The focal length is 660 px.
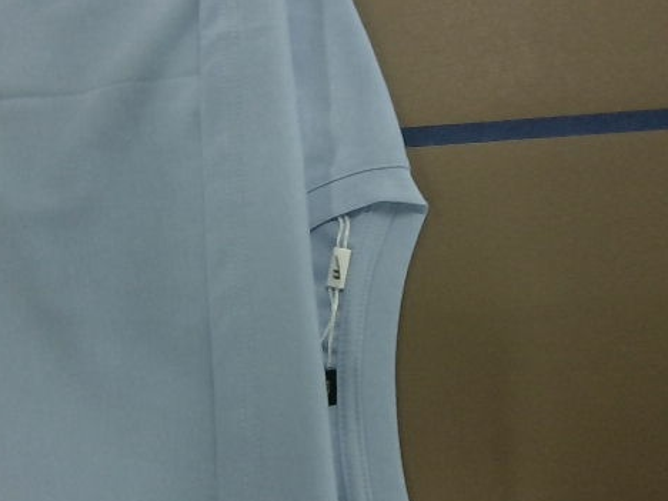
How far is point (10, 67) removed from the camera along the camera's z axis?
0.325 metres

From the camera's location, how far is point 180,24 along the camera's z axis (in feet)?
1.067

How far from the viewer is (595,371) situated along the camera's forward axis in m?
0.282

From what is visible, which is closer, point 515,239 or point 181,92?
point 515,239

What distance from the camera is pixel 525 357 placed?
0.285 metres

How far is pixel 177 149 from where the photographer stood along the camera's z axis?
12.31 inches

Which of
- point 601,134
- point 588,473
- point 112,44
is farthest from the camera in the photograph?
point 112,44

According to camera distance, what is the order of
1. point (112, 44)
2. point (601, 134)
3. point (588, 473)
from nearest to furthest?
point (588, 473), point (601, 134), point (112, 44)

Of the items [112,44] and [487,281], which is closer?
[487,281]

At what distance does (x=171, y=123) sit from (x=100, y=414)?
13.7cm

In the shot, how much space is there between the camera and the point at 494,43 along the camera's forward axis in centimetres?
31.2

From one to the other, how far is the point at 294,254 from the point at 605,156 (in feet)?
0.484

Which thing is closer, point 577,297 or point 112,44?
point 577,297

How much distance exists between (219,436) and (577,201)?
187mm

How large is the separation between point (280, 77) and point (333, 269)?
0.096 meters

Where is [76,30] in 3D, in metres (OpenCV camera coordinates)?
(-0.130, -0.111, 0.327)

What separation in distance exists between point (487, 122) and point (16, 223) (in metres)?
0.226

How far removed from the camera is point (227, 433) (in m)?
0.282

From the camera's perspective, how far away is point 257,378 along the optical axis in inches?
11.16

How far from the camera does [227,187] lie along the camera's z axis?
30.3 centimetres

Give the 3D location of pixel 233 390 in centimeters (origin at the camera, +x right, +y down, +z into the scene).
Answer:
(-4.3, 6.0, 28.5)

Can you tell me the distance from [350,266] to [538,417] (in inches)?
4.00

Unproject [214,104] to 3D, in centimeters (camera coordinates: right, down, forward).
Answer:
(-5.7, -7.0, 31.3)
